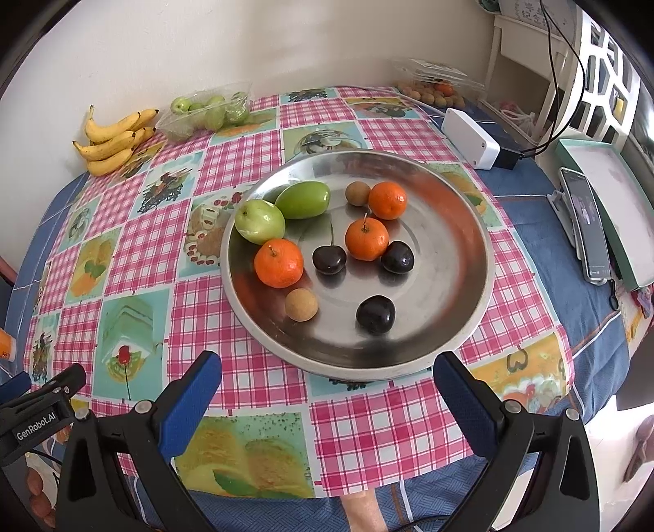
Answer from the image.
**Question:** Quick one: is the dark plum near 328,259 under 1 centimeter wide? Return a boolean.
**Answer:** false

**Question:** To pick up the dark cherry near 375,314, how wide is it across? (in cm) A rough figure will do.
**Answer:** 3

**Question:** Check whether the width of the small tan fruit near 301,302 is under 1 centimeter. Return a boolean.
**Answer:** false

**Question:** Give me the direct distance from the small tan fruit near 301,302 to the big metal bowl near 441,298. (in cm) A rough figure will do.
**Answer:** 12

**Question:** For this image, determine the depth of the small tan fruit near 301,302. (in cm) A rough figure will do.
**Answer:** 18

